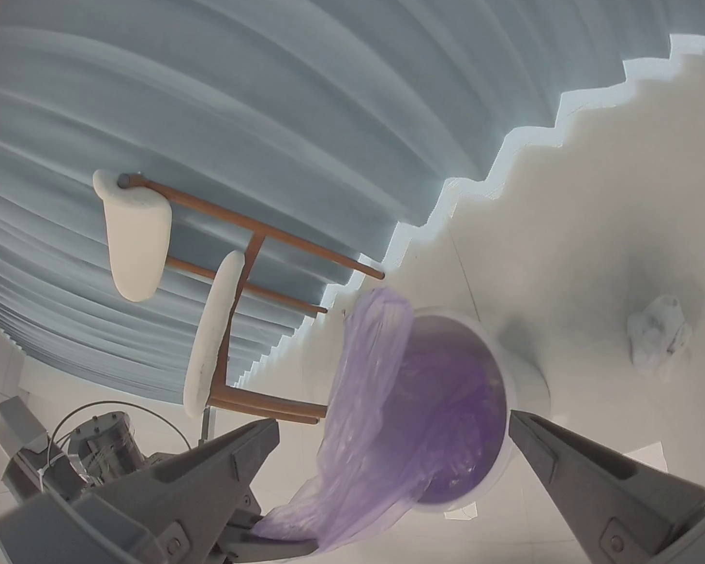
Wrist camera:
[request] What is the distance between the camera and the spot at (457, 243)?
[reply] approx. 59.6 centimetres
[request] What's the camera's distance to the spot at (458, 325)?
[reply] approx. 25.1 centimetres
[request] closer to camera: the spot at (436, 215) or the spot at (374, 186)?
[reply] the spot at (374, 186)
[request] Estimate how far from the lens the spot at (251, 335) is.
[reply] approx. 118.6 centimetres
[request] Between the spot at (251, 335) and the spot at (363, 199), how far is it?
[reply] approx. 87.1 centimetres
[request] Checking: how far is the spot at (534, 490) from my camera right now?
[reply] approx. 25.1 centimetres
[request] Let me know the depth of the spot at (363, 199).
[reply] approx. 69.0 centimetres
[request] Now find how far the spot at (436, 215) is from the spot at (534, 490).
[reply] approx. 69.4 centimetres
